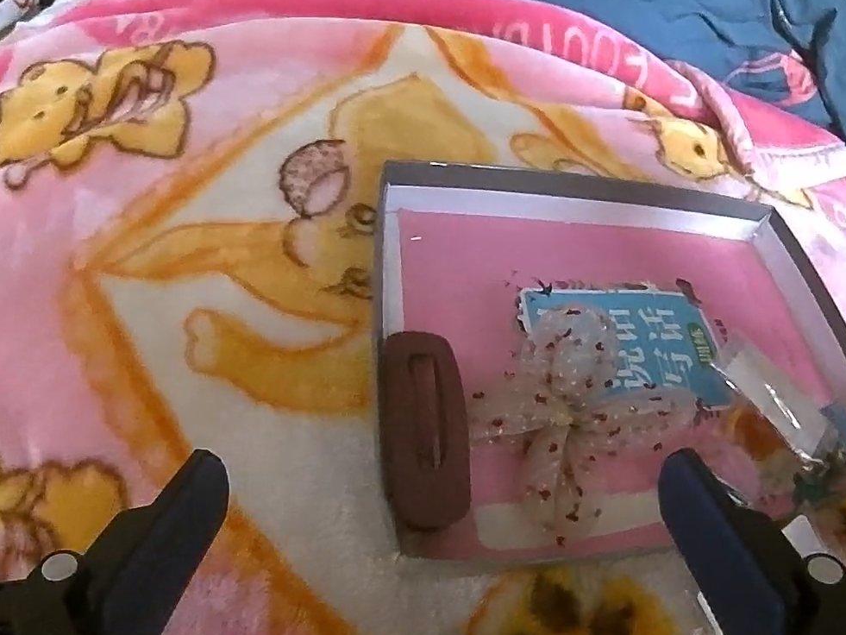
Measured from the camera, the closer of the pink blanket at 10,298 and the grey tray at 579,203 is the pink blanket.
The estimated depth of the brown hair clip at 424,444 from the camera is 210 mm.
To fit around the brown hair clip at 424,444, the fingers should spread 38 mm.
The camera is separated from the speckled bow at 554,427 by 225 mm.
